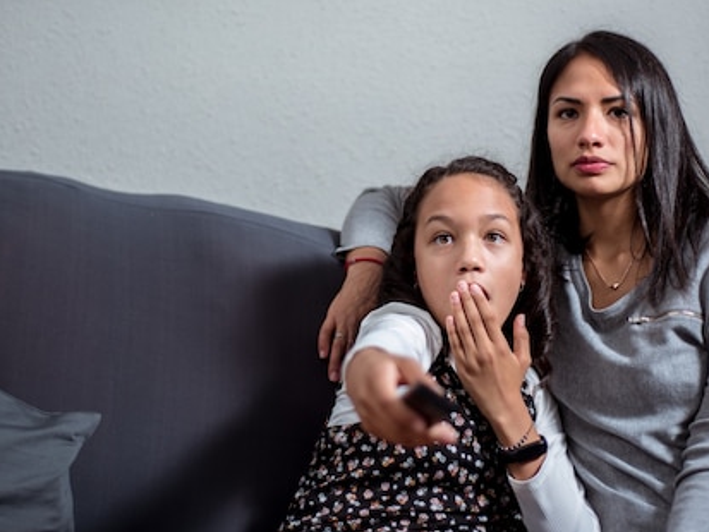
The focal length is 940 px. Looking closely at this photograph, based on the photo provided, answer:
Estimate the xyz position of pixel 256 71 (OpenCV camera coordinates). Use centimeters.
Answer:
(-18, -37, 177)

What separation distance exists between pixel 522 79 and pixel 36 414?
1.14m

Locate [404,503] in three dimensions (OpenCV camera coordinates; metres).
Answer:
(0.06, 0.29, 1.17)

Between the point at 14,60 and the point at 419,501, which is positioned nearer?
the point at 419,501

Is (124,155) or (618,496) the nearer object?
(618,496)

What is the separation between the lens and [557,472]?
120cm

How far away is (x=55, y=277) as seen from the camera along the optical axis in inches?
53.6

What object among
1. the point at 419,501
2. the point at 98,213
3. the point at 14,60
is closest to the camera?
the point at 419,501

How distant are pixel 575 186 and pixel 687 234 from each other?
6.5 inches

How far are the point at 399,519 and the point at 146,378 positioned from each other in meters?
0.42

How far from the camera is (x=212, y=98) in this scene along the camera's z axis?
1.76 metres

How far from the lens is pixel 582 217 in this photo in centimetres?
139

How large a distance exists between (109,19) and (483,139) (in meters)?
0.74

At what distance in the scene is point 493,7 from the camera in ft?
6.06

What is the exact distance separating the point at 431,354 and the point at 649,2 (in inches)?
41.5

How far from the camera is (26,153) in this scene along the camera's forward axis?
5.68 ft

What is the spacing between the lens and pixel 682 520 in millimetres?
1092

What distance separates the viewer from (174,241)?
142cm

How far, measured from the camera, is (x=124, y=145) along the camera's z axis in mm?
1754

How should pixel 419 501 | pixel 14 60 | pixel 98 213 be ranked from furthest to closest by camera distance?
pixel 14 60, pixel 98 213, pixel 419 501

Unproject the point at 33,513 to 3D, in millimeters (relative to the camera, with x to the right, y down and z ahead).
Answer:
(-378, 292, 1125)

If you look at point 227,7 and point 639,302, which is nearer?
point 639,302

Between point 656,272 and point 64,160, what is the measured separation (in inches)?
42.3
